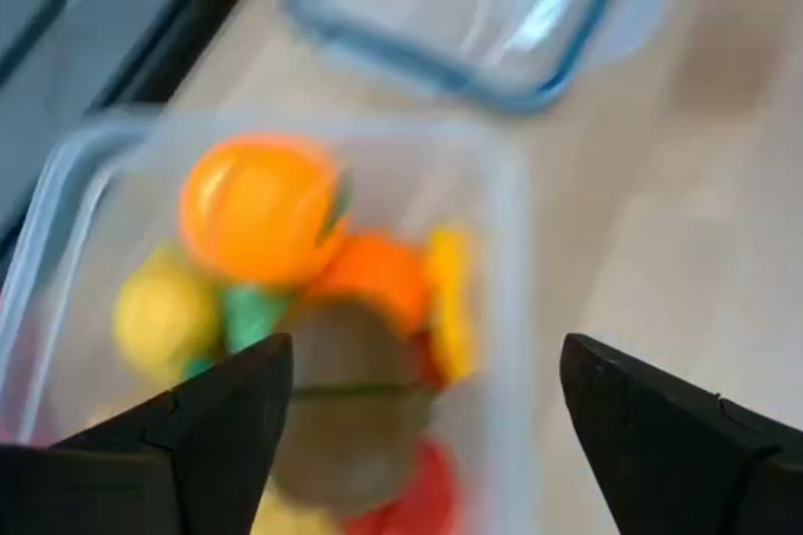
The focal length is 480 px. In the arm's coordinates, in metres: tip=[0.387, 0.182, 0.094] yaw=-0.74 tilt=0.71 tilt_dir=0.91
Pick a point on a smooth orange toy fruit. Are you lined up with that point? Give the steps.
Smooth orange toy fruit: pixel (260, 220)
Going straight down, the gripper lands at: (429, 379)
Error right in the image ~ -0.052 m
Error up in the image ~ 0.048 m
Image right, in the arm's axes = (cos(yaw), sin(yaw)) = (cos(-0.74), sin(-0.74)) = (0.738, -0.674)
Image up, in the arm's axes = (-sin(yaw), cos(yaw)) = (0.674, 0.738)
Move = error right * image right + error up * image up = -0.052 * (0.738, -0.674) + 0.048 * (0.674, 0.738) = (-0.006, 0.070) m
Target = tip + move = (0.387, 0.182) + (-0.006, 0.070) = (0.381, 0.252) m
Distance to move = sqrt((-0.006)**2 + 0.070**2) = 0.070 m
Lined up (within 0.02 m)? 0.070 >= 0.02, so no
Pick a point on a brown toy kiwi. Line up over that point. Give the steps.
Brown toy kiwi: pixel (344, 465)
Going straight down, the gripper lands at: (429, 379)
Error right in the image ~ -0.024 m
Error up in the image ~ -0.024 m
Image right, in the arm's axes = (cos(yaw), sin(yaw)) = (cos(-0.74), sin(-0.74)) = (0.738, -0.674)
Image up, in the arm's axes = (-sin(yaw), cos(yaw)) = (0.674, 0.738)
Move = error right * image right + error up * image up = -0.024 * (0.738, -0.674) + (-0.024) * (0.674, 0.738) = (-0.034, -0.002) m
Target = tip + move = (0.387, 0.182) + (-0.034, -0.002) = (0.353, 0.180) m
Distance to move = sqrt((-0.034)**2 + (-0.002)**2) = 0.034 m
Lined up already (within 0.02 m)? 0.034 >= 0.02, so no
